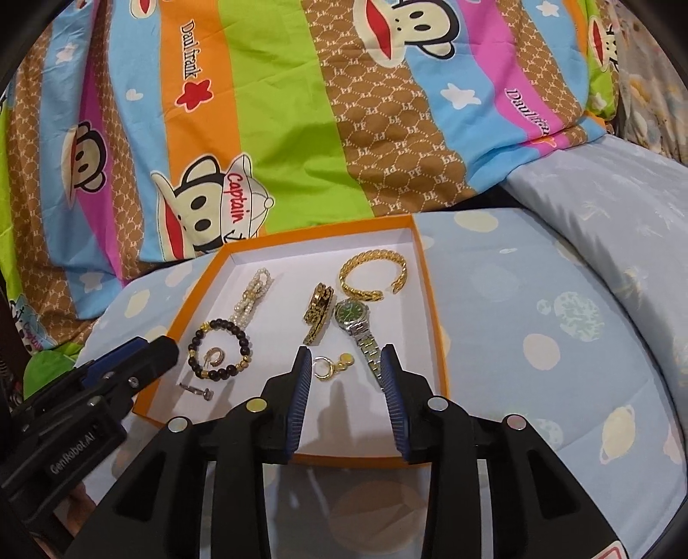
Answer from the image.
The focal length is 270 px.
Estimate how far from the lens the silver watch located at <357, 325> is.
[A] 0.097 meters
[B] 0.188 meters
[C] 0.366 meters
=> B
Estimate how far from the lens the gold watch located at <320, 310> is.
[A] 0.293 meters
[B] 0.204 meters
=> B
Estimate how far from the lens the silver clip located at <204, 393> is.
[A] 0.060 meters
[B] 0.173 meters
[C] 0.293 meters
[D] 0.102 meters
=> B
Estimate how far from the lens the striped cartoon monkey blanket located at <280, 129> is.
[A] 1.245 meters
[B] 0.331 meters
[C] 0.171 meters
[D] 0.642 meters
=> B
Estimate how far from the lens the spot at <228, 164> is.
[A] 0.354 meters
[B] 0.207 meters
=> A
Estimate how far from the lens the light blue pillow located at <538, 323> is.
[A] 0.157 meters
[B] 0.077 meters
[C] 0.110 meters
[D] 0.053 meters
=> A
